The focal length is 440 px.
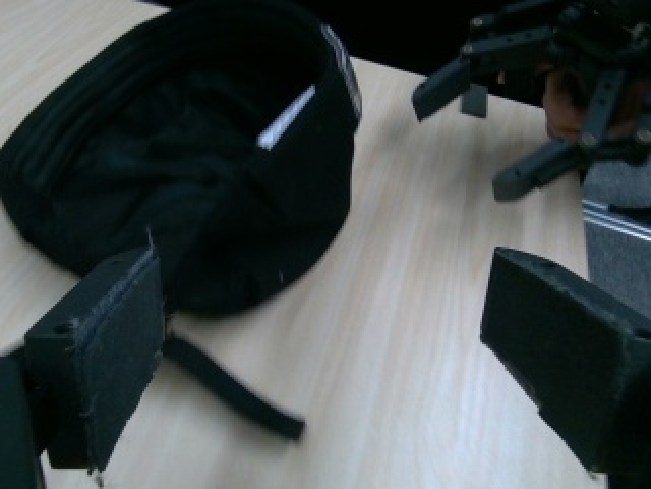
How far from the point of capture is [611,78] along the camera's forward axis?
0.24m

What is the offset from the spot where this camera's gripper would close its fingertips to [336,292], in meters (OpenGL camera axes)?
(0.007, -0.019, -0.132)

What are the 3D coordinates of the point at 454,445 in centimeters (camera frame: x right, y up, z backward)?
(5.8, -9.1, -20.5)

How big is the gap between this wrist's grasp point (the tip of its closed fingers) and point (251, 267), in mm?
97

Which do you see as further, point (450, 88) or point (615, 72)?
point (450, 88)

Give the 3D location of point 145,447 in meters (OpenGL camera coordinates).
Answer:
(-0.077, -0.087, -0.182)

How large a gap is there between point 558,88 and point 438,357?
7.82 inches

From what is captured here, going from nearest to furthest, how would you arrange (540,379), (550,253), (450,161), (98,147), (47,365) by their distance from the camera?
1. (47,365)
2. (540,379)
3. (98,147)
4. (550,253)
5. (450,161)

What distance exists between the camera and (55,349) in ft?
0.20

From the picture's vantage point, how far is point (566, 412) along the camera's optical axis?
0.259ft

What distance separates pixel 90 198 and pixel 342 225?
15.4cm

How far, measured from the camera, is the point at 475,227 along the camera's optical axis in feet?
0.96

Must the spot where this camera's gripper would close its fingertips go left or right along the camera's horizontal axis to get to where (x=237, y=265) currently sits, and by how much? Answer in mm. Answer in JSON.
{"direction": "left", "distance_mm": 40}

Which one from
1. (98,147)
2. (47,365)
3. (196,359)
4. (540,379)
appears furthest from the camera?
(98,147)

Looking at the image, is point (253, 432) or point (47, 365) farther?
point (253, 432)

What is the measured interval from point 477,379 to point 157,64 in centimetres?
26.2

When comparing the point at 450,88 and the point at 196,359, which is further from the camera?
the point at 450,88

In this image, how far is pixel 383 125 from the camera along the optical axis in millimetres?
348

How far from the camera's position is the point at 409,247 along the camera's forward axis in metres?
0.27

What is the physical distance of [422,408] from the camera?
0.700 feet

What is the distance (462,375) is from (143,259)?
0.19 metres

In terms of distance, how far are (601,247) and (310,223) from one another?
1.33 meters

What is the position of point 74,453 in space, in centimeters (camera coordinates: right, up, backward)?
(-3.9, -3.2, -6.4)

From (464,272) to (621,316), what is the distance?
7.90 inches

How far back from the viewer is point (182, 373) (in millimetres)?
204

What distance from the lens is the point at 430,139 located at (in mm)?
344

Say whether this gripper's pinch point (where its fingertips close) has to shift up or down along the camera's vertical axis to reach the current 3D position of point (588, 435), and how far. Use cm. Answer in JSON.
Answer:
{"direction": "down", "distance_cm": 2.3}
